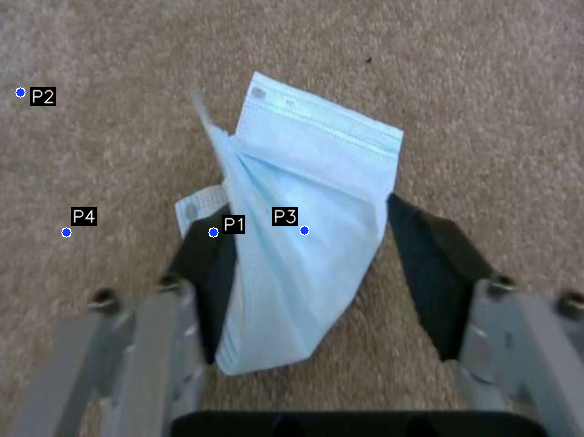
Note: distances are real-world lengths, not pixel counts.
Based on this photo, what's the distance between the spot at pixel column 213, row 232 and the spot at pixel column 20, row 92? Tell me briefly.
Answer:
That's roughly 18.1 centimeters.
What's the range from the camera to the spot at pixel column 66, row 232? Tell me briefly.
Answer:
16.2 centimeters or so.
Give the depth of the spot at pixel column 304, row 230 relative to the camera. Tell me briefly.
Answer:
14.3 centimeters.
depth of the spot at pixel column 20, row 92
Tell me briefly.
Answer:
Close to 18.6 centimeters.
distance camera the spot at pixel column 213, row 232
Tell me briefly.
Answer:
Roughly 10.1 centimeters.
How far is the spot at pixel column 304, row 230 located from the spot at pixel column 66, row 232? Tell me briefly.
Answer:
Somewhere around 13.3 centimeters.
